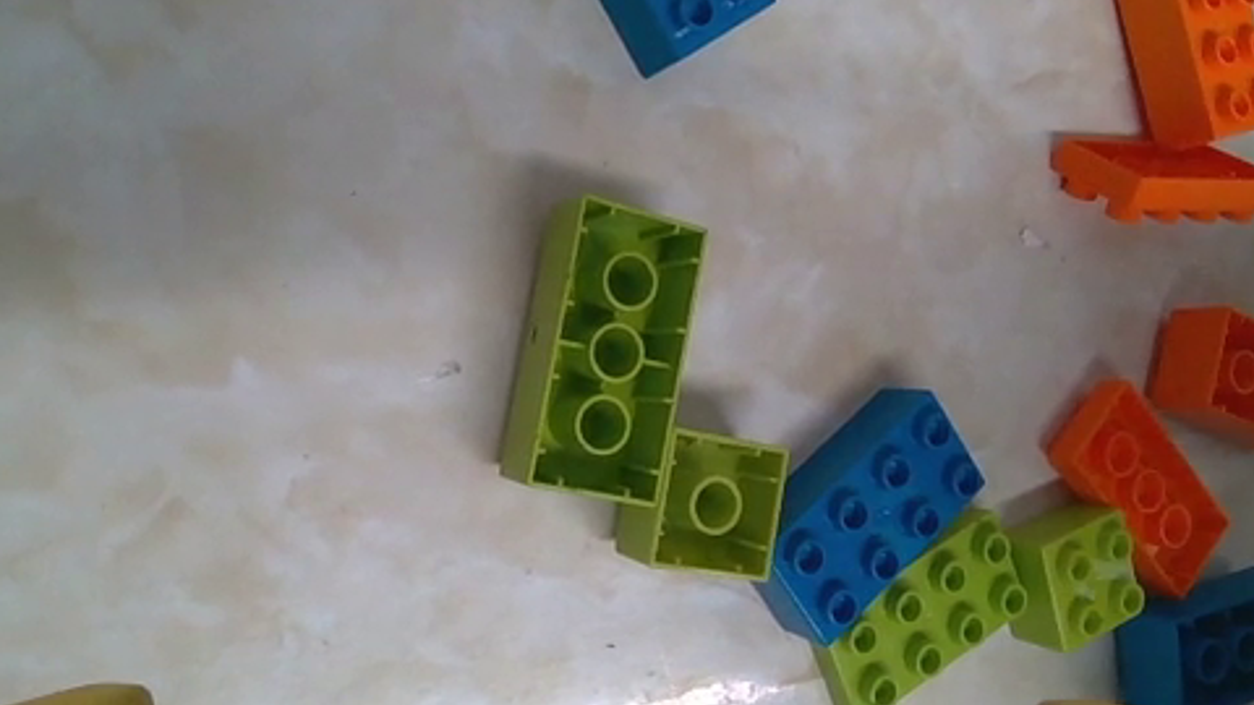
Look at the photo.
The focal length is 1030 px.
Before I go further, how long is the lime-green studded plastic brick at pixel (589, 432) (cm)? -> ~6.3 centimeters
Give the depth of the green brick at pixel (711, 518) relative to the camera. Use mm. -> ~238 millimeters
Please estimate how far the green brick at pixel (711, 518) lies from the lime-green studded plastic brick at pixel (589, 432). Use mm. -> ~36 millimeters
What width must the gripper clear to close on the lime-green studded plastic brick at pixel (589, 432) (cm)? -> ~3.5 centimeters
